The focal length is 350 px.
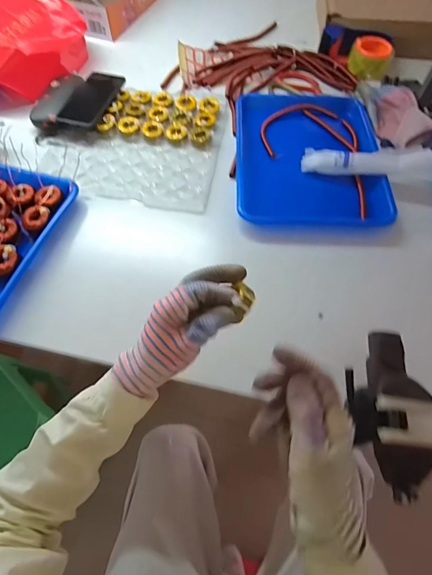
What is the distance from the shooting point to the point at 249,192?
0.568 m

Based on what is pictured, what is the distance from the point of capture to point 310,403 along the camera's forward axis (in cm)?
28.0

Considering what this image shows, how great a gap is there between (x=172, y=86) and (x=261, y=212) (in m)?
0.401

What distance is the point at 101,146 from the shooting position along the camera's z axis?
63.8 centimetres

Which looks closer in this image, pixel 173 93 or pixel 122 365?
pixel 122 365

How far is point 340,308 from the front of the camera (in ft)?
1.879

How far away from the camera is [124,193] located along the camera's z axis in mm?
584

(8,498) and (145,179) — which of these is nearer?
(8,498)

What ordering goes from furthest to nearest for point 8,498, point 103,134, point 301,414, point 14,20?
1. point 14,20
2. point 103,134
3. point 8,498
4. point 301,414

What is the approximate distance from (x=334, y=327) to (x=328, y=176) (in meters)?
0.259

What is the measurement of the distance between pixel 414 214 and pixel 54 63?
0.724 metres

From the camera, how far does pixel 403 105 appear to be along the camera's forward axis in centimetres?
64.5

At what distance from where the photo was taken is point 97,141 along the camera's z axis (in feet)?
2.099

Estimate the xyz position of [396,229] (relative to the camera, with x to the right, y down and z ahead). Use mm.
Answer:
(282, -90, 544)

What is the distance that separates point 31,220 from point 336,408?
0.492 meters

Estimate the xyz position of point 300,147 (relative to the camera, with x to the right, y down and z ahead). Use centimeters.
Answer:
(15.4, -25.8, 63.6)

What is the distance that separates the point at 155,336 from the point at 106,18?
833 mm

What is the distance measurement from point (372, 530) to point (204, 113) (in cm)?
108.0

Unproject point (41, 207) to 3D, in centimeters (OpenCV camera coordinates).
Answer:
(-27.1, -12.4, 53.3)

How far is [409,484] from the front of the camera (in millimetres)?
325

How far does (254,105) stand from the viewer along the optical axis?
0.685 metres

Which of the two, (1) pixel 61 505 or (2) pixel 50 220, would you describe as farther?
(2) pixel 50 220

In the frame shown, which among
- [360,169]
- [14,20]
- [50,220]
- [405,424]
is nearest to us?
[405,424]
